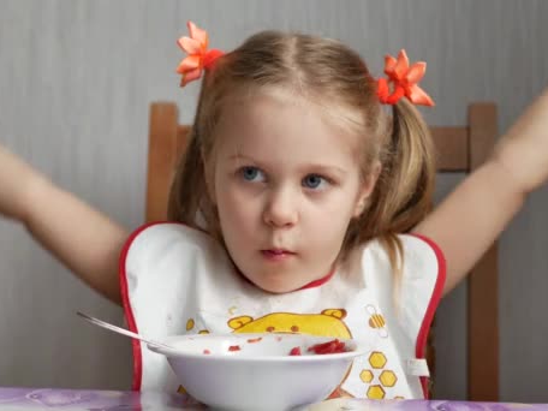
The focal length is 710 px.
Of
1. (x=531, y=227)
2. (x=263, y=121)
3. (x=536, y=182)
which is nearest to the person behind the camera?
(x=263, y=121)

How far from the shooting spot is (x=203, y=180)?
3.21ft

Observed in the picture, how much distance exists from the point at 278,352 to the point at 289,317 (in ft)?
0.74

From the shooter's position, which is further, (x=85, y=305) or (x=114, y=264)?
(x=85, y=305)

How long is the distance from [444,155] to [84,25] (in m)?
0.64

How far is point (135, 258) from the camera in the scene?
0.88 meters

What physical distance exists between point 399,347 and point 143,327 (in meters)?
0.32

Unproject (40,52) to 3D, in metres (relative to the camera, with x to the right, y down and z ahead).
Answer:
(-0.41, -0.27, 1.22)

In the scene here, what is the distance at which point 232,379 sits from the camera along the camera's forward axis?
1.63ft

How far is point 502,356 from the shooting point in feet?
3.85

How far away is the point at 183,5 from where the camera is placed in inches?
47.2

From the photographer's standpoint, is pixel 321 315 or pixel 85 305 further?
pixel 85 305

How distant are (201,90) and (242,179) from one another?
0.17 m

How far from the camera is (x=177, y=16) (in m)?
1.20

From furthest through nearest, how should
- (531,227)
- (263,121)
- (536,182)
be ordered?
(531,227)
(536,182)
(263,121)

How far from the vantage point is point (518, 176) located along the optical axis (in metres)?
0.94

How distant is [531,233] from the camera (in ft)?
3.77

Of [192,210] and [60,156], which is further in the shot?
[60,156]

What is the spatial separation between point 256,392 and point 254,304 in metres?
0.38

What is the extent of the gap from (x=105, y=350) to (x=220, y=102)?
562 mm

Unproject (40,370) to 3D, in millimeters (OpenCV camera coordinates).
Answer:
(-410, 290, 1225)

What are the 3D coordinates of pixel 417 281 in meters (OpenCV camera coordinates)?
(0.18, 0.10, 0.92)

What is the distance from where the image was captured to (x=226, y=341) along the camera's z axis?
0.64m
